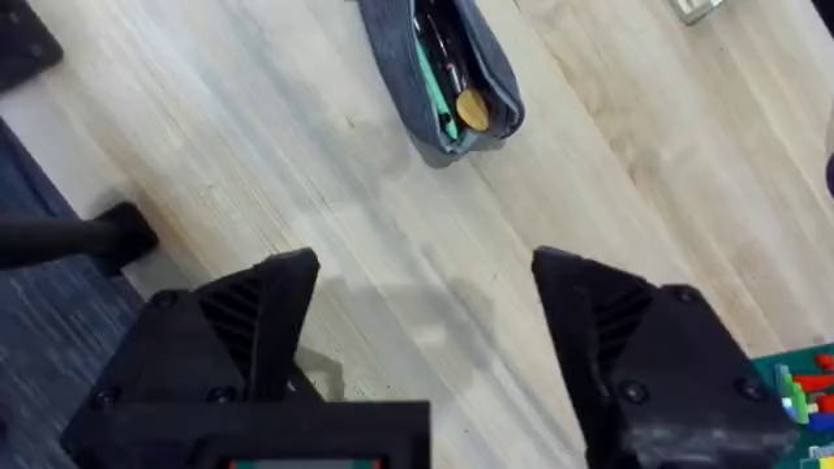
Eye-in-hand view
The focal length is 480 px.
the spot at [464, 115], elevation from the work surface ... 3.3 centimetres.
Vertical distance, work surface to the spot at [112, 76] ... 0.0 centimetres.
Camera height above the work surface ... 45.1 centimetres.
